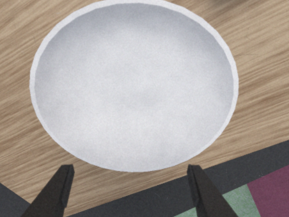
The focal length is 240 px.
- closest between pixel [104, 210] and the bowl located at [133, 84]: The bowl located at [133, 84]
- camera depth of pixel [219, 167]: 266 millimeters
- camera-to-pixel [91, 91] distance: 198 millimeters
- pixel [182, 200] z-depth: 302 millimeters
- range to pixel [102, 55]: 180 millimeters
- estimated 3D distance, the bowl located at [133, 84] to pixel [182, 200]: 180 millimeters
